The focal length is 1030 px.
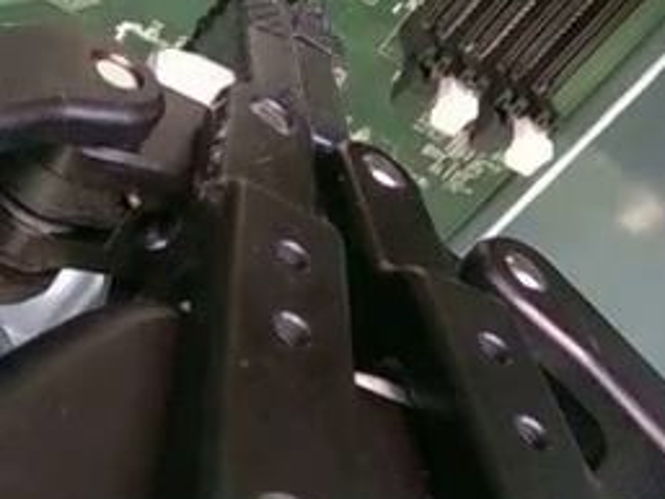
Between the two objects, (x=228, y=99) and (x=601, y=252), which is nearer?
(x=228, y=99)

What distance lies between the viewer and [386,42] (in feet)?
0.716

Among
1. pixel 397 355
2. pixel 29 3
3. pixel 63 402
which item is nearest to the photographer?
pixel 63 402

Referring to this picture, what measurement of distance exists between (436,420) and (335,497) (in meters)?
0.022

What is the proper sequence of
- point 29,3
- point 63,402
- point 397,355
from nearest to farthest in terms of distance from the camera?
point 63,402, point 397,355, point 29,3

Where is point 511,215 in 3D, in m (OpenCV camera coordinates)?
(0.041, -0.008, 0.247)

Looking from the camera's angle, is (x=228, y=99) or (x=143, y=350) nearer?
(x=143, y=350)

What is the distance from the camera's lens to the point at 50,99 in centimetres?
9.8

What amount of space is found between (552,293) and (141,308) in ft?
0.179

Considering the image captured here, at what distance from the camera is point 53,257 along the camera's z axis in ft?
0.351

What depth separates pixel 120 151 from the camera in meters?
0.108

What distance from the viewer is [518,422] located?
9.0cm

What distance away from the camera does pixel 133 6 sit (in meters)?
0.205

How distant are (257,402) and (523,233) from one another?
173mm

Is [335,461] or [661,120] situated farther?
[661,120]

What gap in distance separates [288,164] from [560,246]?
0.406ft

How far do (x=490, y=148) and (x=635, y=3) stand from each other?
4.2cm

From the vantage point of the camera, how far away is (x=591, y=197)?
0.227m

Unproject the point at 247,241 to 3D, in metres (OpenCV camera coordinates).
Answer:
(-0.008, -0.001, 0.091)

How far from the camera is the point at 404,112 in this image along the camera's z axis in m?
0.231

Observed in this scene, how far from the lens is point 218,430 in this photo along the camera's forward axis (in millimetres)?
70

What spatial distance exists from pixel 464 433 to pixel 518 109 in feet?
0.462

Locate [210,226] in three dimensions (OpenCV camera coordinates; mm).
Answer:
(-11, -2, 96)
